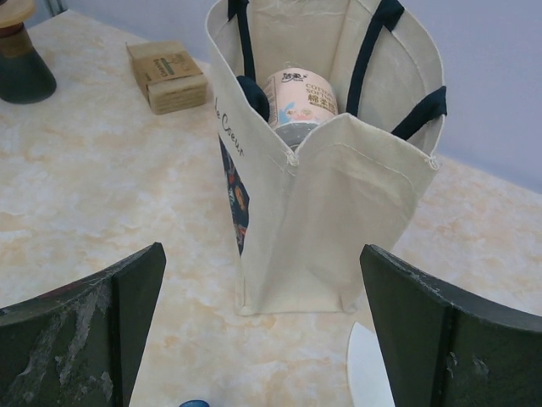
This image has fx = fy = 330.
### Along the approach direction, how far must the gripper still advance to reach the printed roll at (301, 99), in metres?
The along-axis distance from the fingertips to the printed roll at (301, 99) works out to 0.276 m.

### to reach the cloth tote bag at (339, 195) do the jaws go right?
Yes

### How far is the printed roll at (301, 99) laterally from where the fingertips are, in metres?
Seen from the wrist camera, the printed roll at (301, 99) is offset from the fingertips by 0.042 m to the right.

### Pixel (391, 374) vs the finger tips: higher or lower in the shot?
In the shot, pixel (391, 374) appears lower than the finger tips.

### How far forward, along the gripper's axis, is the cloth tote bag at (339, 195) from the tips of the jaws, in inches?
The fingertips would come level with the cloth tote bag at (339, 195) after a forward move of 4.4 in.

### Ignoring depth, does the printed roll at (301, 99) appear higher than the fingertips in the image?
Yes.

